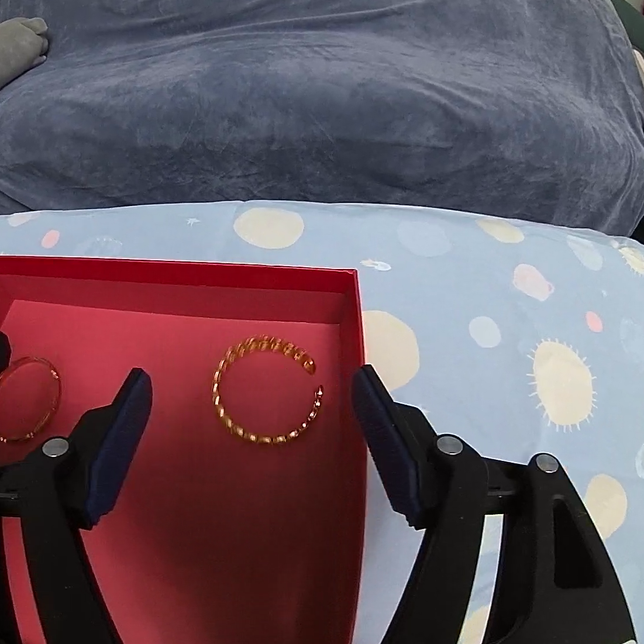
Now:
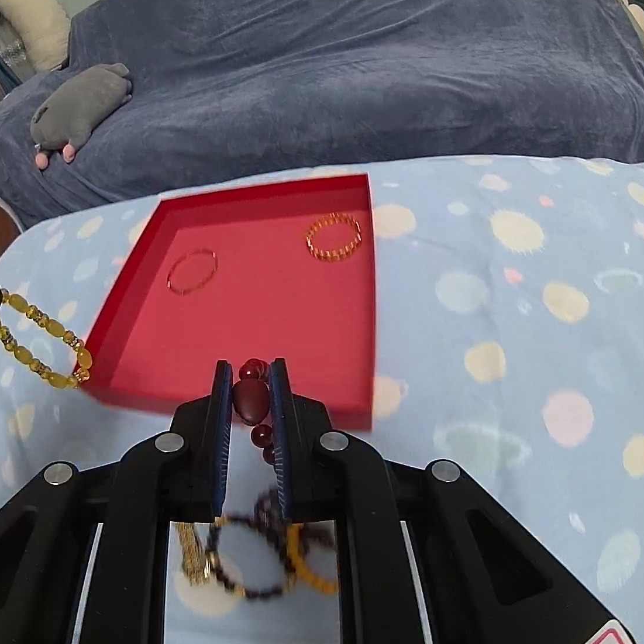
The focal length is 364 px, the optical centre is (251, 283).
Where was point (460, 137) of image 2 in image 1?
[435, 160]
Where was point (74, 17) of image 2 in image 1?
out of view
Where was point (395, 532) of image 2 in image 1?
on the gripper
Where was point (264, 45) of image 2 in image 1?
[208, 12]
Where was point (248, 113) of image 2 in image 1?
[169, 93]
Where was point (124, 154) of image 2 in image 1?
[16, 131]
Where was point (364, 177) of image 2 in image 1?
[351, 277]
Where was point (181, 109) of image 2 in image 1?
[90, 79]
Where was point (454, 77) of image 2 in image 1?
[442, 86]
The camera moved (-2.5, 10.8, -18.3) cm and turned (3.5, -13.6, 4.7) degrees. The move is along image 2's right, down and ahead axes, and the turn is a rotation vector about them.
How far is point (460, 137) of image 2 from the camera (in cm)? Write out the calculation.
In image 1: (435, 160)
Lens distortion: too large to triangulate
Depth ≈ 70.3 cm
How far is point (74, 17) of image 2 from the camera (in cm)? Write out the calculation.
In image 1: out of view, so can't triangulate
Depth ≈ 121.0 cm
